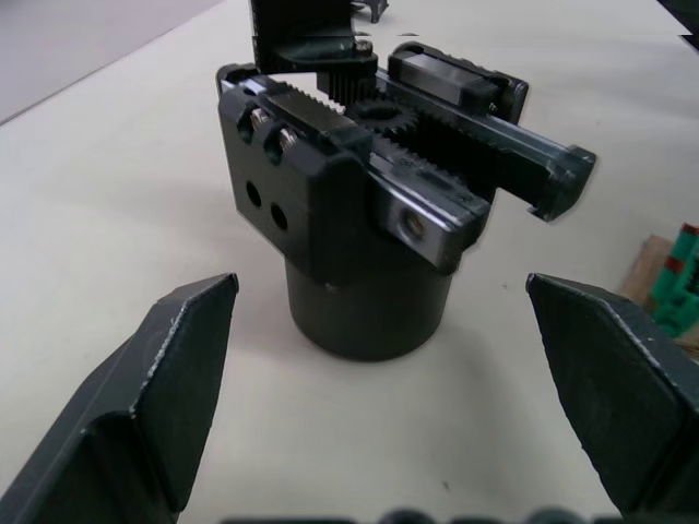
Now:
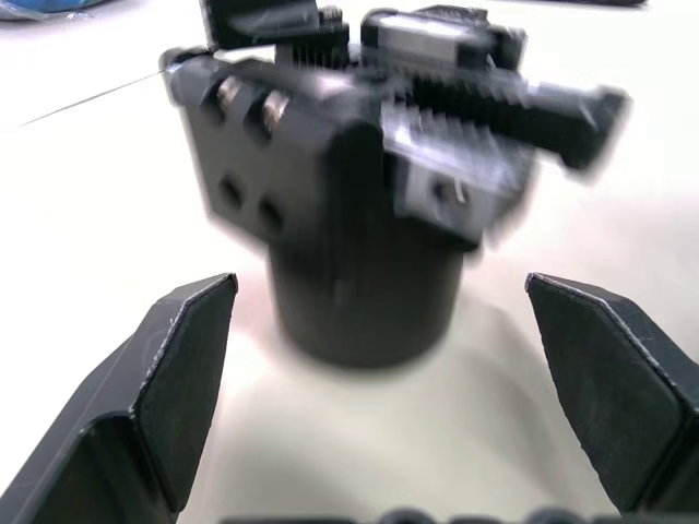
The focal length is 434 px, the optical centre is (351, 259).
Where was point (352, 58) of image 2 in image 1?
[380, 93]
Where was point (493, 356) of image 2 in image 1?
[501, 315]
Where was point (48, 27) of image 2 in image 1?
out of view
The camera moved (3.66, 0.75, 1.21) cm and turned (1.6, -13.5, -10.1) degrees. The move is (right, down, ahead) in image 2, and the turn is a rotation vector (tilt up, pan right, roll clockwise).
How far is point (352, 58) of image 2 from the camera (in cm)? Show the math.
Same point in image 1: (380, 93)
Lens distortion: small
Without the rotation = (380, 93) rotated by (-1.6, 13.5, 10.1) degrees = (515, 116)
Shift in x = 515 − 352 = 163 px
Pixels from centre = 515 − 351 = 164 px
Depth = (focal length × move right − pixels from centre × move ahead) ÷ shift = (434 × 3.66 − 164 × 1.21) ÷ 163 = (1588.44 − 198.44) ÷ 163 = 1390 ÷ 163 = 8.5 cm
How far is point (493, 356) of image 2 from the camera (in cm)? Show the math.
Same point in image 1: (501, 315)
Lens distortion: small
Without the rotation = (501, 315) rotated by (-1.6, 13.5, 10.1) degrees = (613, 373)
Shift in x = 613 − 493 = 120 px
Pixels from centre = 613 − 351 = 262 px
Depth = (focal length × move right − pixels from centre × move ahead) ÷ shift = (434 × 3.66 − 262 × 1.21) ÷ 120 = (1588.44 − 317.02) ÷ 120 = 1271.42 ÷ 120 = 10.6 cm
